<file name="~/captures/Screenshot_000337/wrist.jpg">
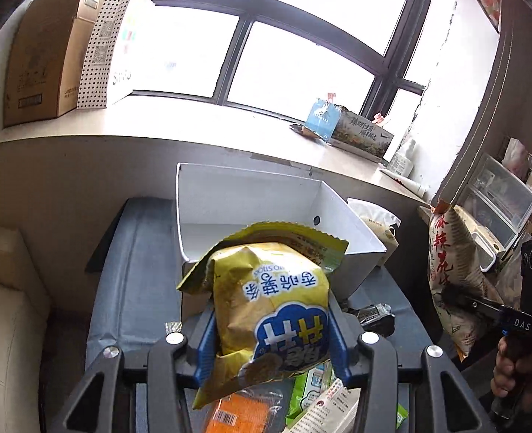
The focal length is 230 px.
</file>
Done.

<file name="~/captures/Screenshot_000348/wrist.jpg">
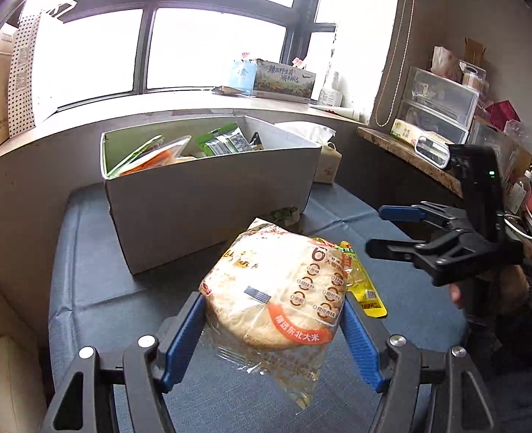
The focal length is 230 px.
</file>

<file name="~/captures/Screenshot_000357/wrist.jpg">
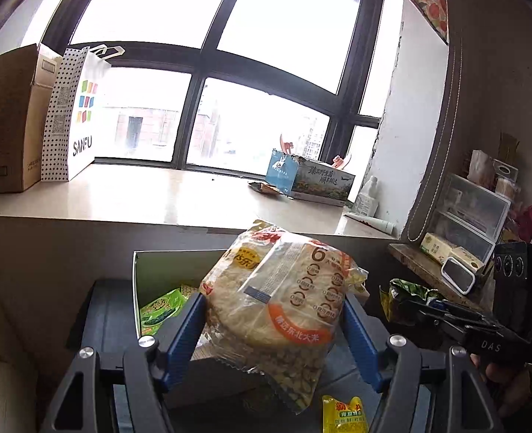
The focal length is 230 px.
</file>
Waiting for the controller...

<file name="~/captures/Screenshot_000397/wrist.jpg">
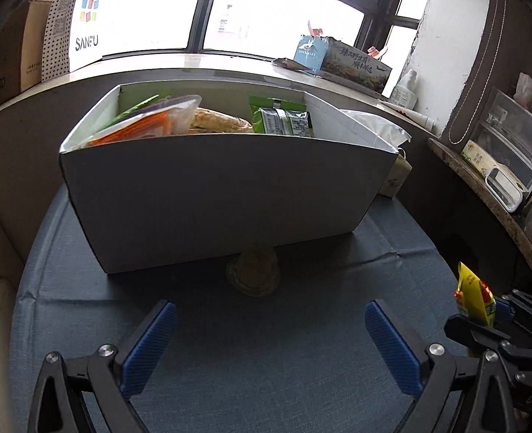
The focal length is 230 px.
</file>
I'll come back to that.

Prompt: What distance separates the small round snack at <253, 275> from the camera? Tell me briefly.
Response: Roughly 200 millimetres.

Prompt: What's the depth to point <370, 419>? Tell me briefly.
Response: 114 millimetres from the camera.

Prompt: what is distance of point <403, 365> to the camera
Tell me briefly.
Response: Somewhere near 60 millimetres.

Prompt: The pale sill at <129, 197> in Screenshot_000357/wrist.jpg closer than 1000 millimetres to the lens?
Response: Yes.

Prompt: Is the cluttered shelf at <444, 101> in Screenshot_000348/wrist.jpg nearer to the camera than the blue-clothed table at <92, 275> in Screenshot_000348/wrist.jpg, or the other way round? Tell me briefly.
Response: The closer one is the blue-clothed table.

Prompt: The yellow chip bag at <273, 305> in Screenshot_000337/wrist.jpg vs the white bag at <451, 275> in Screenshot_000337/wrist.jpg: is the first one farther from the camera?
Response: No.

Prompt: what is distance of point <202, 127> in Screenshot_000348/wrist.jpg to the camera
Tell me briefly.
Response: Around 399 millimetres.

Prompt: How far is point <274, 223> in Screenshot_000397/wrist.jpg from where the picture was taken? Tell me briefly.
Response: 205 millimetres or so.

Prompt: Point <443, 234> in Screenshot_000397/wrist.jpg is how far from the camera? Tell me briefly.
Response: I'd estimate 1016 millimetres.

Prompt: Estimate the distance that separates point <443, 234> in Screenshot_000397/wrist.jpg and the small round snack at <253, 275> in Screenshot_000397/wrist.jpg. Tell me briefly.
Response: Somewhere around 1315 millimetres.

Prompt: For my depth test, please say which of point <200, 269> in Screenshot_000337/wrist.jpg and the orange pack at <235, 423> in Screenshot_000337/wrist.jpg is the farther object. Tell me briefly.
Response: The orange pack at <235, 423> in Screenshot_000337/wrist.jpg, I'd say.

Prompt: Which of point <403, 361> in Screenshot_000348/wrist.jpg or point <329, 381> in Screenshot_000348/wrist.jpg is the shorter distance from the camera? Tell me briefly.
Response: Pretty sure it's point <403, 361> in Screenshot_000348/wrist.jpg.

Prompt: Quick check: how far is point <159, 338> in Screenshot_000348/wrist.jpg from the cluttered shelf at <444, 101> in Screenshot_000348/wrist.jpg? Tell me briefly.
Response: roughly 1062 millimetres

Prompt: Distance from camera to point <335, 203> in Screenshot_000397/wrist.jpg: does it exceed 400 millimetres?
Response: No.

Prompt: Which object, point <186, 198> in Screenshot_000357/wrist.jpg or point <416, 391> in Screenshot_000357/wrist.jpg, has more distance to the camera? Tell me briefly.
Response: Point <186, 198> in Screenshot_000357/wrist.jpg is further away.

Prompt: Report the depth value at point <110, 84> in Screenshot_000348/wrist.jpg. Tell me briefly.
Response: It's about 666 millimetres away.

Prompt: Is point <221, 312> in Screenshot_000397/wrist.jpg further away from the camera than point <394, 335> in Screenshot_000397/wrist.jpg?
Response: Yes.

